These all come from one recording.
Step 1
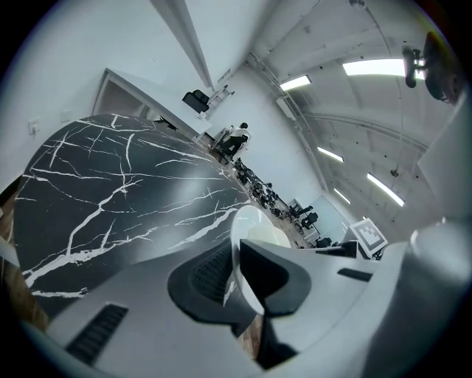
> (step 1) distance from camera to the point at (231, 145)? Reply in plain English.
The point at (231, 145) sits 2.76 m from the camera.
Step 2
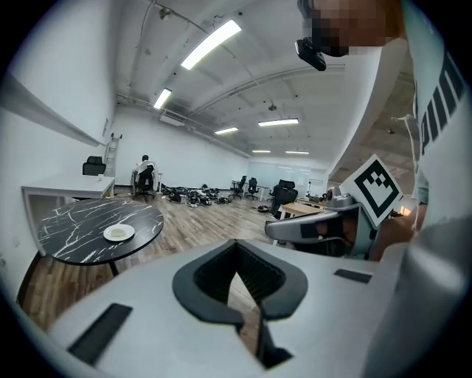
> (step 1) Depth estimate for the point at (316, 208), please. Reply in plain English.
Seen from the camera, the point at (316, 208) lies at a depth of 5.23 m.
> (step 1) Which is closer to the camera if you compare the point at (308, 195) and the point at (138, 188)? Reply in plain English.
From the camera's viewpoint, the closer of the point at (308, 195) and the point at (138, 188) is the point at (138, 188).
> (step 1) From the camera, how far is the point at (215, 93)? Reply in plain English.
The depth of the point at (215, 93) is 3.15 m.
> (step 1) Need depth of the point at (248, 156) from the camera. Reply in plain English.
The point at (248, 156) sits 4.55 m from the camera.
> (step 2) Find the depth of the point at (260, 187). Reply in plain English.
The camera is separated from the point at (260, 187) by 6.05 m.
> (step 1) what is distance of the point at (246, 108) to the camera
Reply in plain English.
The z-distance from the camera to the point at (246, 108) is 3.58 m.
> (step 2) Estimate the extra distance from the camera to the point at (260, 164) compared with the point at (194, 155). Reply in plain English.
The depth gap between the point at (194, 155) and the farther point at (260, 164) is 1.39 m.
